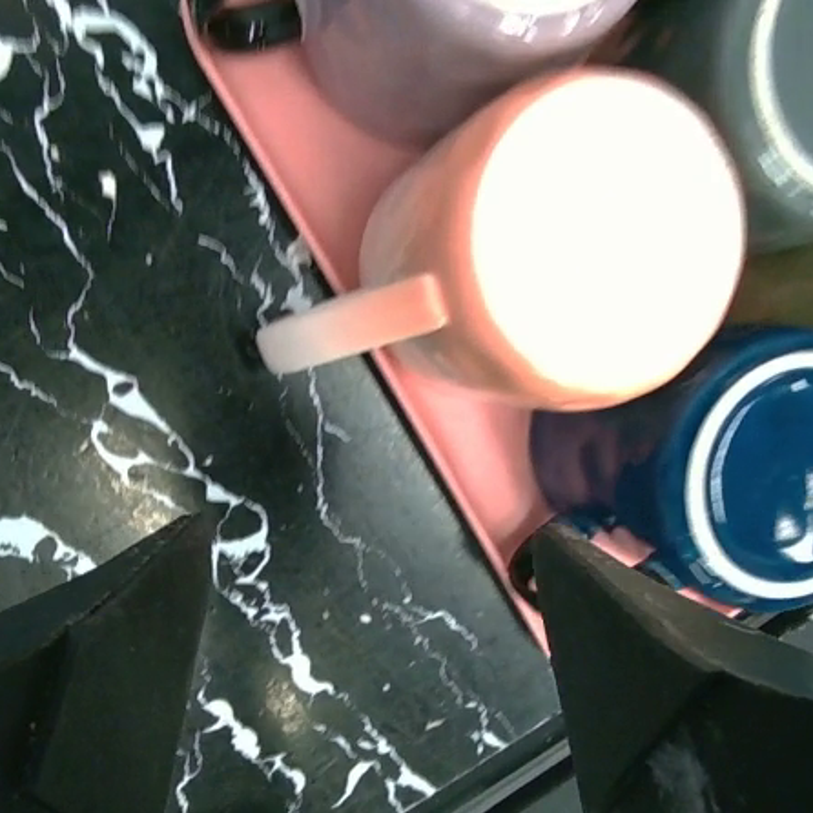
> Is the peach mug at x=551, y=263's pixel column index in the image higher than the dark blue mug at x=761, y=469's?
no
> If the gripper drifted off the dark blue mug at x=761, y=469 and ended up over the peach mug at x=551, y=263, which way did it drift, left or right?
left
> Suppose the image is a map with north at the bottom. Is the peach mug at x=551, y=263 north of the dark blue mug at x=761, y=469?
no
